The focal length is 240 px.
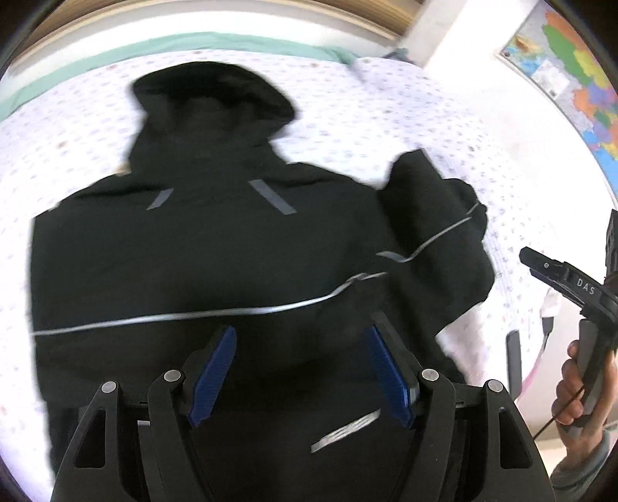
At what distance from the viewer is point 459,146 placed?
19.04 inches

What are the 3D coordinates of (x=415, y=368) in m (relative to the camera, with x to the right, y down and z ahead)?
(0.041, 0.040, 0.076)

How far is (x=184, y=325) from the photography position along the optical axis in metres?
0.202

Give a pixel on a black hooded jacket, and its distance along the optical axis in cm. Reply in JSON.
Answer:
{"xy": [201, 263], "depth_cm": 23.5}

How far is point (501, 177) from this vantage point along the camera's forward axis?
0.436m

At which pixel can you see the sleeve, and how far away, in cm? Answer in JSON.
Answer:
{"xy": [437, 216], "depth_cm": 27.4}

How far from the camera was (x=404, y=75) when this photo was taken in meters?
0.544

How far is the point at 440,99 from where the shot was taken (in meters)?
0.522

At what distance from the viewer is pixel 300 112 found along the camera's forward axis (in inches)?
17.41

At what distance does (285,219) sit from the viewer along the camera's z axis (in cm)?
29.7

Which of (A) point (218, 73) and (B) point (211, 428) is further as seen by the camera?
(A) point (218, 73)

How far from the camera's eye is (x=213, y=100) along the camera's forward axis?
0.335 m

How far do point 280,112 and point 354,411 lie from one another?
459mm

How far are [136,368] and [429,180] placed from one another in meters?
0.410

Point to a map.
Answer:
(572, 66)

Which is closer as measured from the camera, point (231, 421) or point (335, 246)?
point (231, 421)

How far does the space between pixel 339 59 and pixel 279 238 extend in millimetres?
752

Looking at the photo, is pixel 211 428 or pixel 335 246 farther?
pixel 335 246

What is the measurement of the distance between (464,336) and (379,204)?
0.871ft

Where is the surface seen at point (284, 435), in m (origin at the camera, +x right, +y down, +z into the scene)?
(-0.020, 0.165, 0.183)
